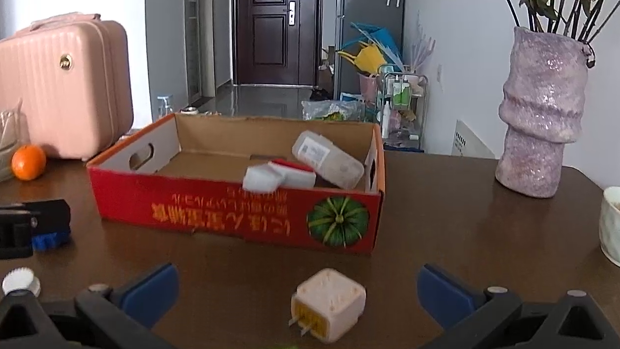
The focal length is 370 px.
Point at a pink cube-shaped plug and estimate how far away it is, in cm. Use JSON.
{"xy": [329, 304], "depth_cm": 24.7}
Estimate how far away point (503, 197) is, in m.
0.466
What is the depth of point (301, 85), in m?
4.676
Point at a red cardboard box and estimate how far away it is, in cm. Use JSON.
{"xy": [209, 208], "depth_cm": 35.5}
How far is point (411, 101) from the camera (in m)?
1.893
